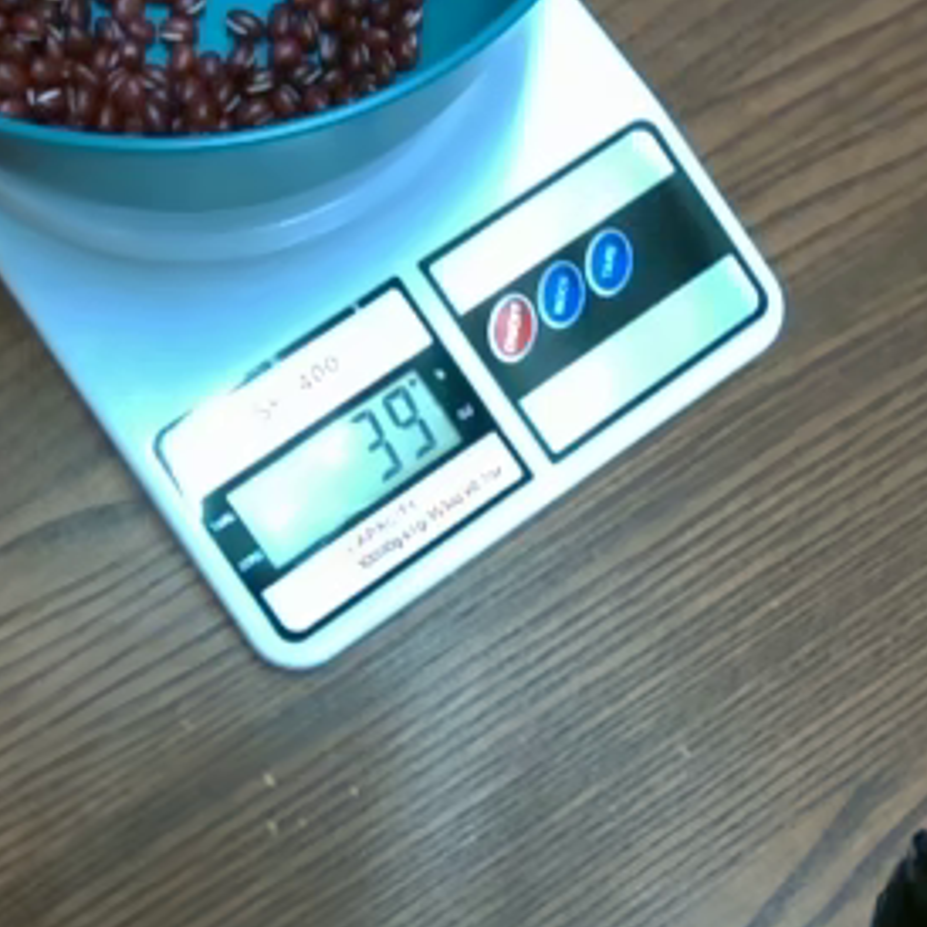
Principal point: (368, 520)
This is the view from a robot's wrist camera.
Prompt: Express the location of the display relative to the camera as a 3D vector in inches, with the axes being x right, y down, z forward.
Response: (-0.2, -0.5, 9.7)

